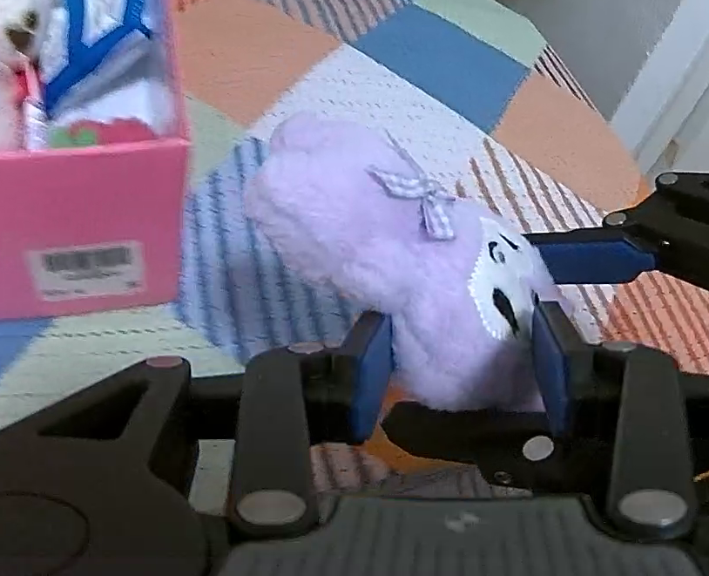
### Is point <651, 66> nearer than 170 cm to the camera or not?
Yes

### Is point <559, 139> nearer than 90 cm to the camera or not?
Yes

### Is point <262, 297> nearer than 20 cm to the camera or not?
No

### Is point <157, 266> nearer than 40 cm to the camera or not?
Yes

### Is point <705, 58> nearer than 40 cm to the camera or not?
No

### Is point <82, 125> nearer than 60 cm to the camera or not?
Yes

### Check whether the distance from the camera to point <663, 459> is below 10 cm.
Yes

